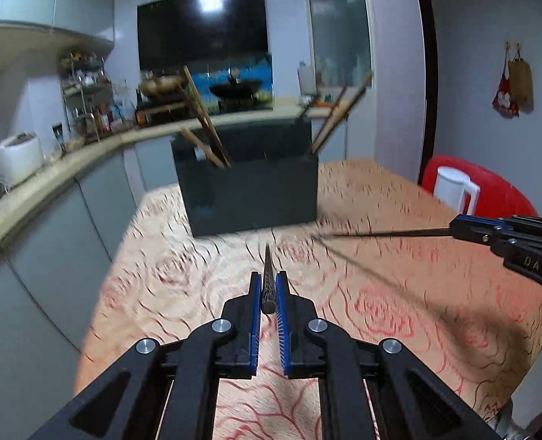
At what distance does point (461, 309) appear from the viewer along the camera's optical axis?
0.21 metres

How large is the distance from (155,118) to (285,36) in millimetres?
1047

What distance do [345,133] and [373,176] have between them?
73.7 centimetres

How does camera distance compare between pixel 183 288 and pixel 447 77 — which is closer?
pixel 183 288

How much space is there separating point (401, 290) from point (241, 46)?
1574 millimetres

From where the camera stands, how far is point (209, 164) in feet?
1.05

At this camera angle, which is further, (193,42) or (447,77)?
(447,77)

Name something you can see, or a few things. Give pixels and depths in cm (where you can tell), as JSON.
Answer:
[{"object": "bench", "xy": [401, 274], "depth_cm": 27.6}, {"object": "dark box", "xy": [249, 193], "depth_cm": 35.2}, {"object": "kitchen counter", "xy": [32, 180]}]

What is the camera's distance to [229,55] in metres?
1.33

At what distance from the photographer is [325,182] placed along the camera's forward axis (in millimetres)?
541

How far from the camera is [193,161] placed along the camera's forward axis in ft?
1.04

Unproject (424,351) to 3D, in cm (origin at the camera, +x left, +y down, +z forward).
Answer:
(-15.5, 13.1, 17.8)

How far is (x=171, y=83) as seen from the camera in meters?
1.08

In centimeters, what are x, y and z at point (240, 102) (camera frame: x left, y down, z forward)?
(17.6, -70.1, 130.4)

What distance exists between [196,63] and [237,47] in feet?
1.01

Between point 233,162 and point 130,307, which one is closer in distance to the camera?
point 130,307

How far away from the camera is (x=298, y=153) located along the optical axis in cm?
37.5

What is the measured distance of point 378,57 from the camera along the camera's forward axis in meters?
0.77
